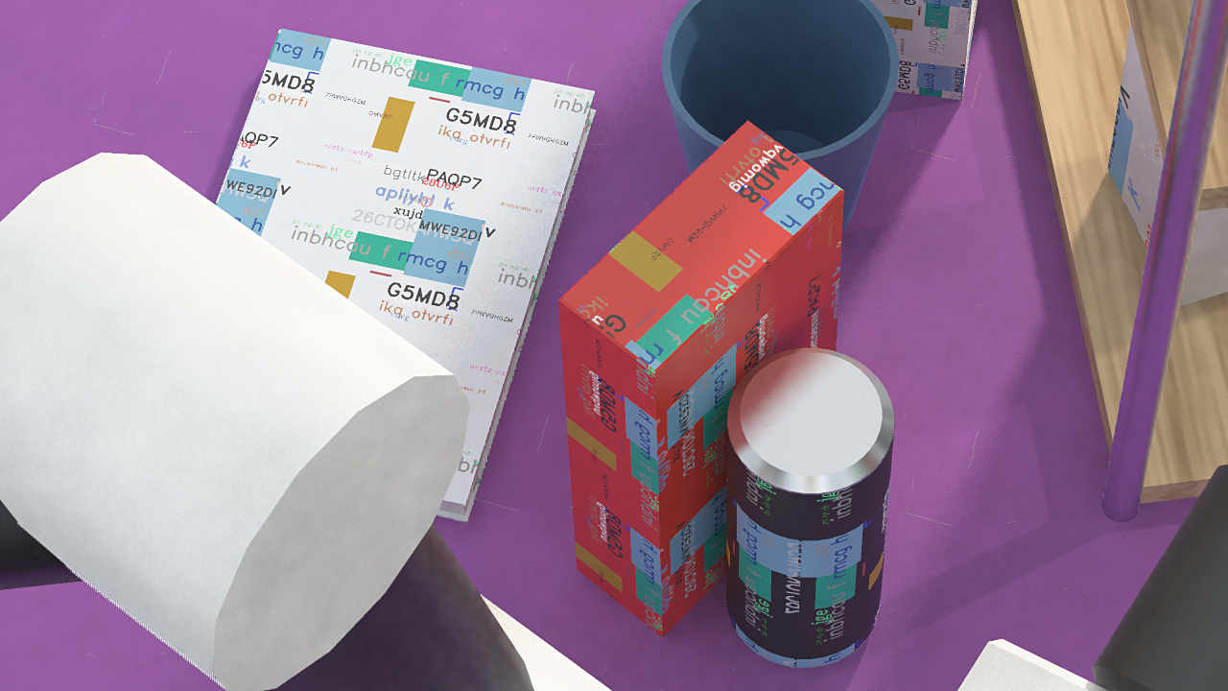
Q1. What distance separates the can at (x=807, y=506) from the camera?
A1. around 122 cm

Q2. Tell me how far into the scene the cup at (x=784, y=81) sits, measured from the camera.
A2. around 141 cm

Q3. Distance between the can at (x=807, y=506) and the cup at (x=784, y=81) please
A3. around 24 cm

